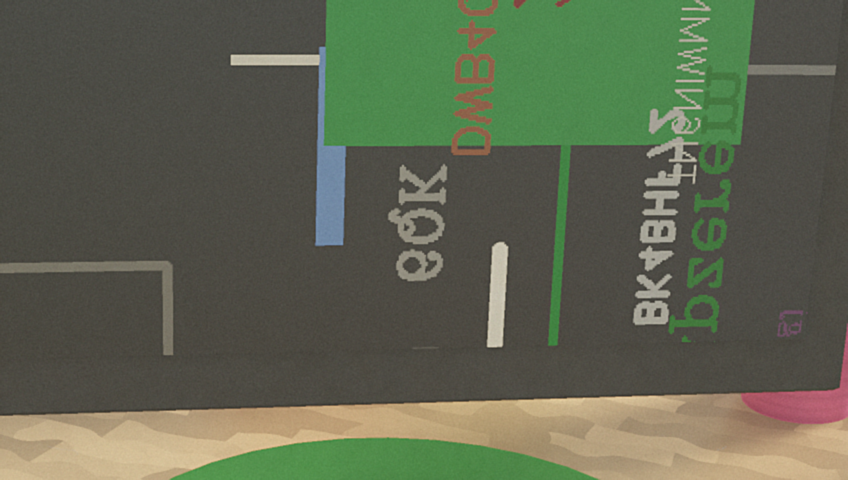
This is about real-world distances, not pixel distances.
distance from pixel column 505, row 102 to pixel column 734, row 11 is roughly 46 millimetres
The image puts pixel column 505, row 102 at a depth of 305 millimetres.
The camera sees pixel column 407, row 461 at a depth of 585 millimetres.
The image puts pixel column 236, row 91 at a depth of 296 millimetres.
